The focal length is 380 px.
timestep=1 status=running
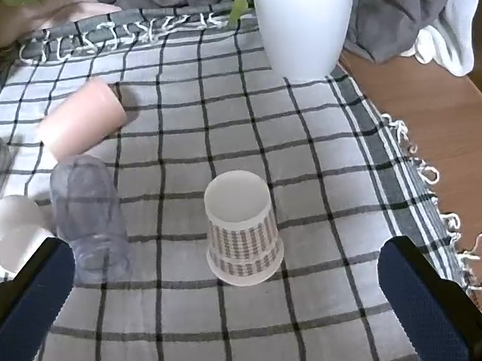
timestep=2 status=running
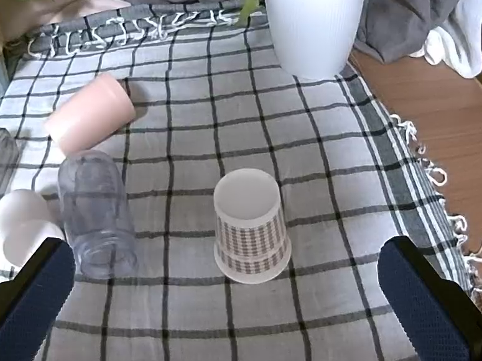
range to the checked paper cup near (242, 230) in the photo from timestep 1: 285 mm
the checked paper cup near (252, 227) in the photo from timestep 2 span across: 57 mm
